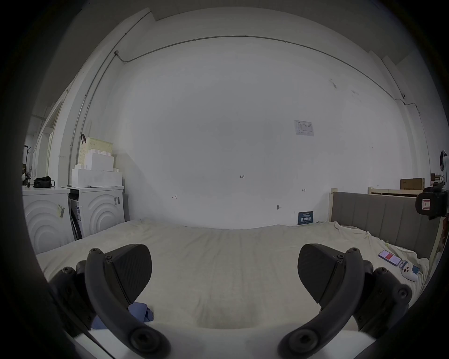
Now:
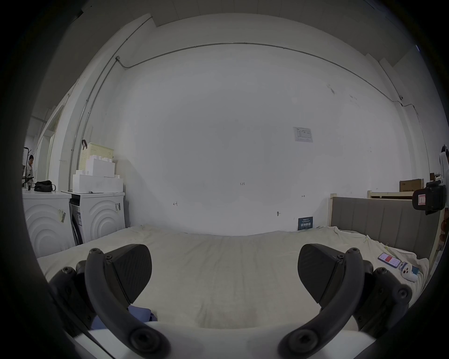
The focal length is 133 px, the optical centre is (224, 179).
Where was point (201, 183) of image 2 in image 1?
[201, 176]
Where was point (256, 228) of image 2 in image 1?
[256, 222]
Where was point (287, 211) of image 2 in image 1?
[287, 205]
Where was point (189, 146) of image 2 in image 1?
[188, 138]
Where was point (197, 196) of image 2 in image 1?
[196, 189]
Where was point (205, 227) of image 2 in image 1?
[204, 220]
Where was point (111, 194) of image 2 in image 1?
[110, 188]
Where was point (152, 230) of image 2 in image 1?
[151, 224]
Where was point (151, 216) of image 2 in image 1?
[151, 210]
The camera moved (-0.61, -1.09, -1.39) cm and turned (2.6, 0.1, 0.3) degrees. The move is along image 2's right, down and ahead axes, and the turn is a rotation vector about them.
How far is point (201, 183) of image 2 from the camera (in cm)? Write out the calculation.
In image 1: (201, 176)
Lens distortion: small
Corrected for the turn = (201, 176) rotated by (-2.6, -0.1, -0.3) degrees = (201, 182)
Shift in y = 182 − 183 = -1 px, too small to triangulate
Estimated depth ≈ 121.1 cm
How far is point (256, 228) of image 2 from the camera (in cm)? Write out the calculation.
In image 1: (256, 222)
Lens distortion: small
Corrected for the turn = (256, 222) rotated by (-2.6, -0.1, -0.3) degrees = (257, 229)
Shift in x = 257 − 256 = 1 px, too small to triangulate
Estimated depth ≈ 114.3 cm
